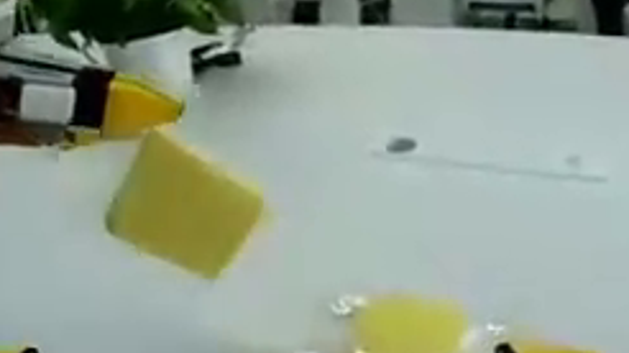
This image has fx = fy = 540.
To reach the horizontal middle of the picture, the square yellow block located at (187,200) must slide right.
Horizontally in the image, the round yellow block located at (410,346) is, relative to the square yellow block located at (187,200), to the right.
the on-screen vertical direction for getting the round yellow block located at (410,346) to the square yellow block located at (187,200) is up
